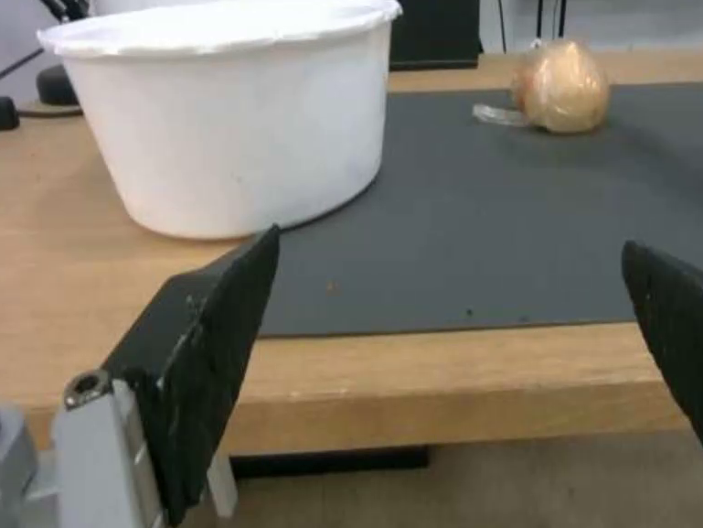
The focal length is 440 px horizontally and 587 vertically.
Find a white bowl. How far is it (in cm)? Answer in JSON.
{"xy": [233, 112], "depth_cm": 23.4}
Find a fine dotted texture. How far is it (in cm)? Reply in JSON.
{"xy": [486, 226], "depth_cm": 27.8}
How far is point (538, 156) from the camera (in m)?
0.37
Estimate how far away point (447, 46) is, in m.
0.66
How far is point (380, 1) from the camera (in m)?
0.35
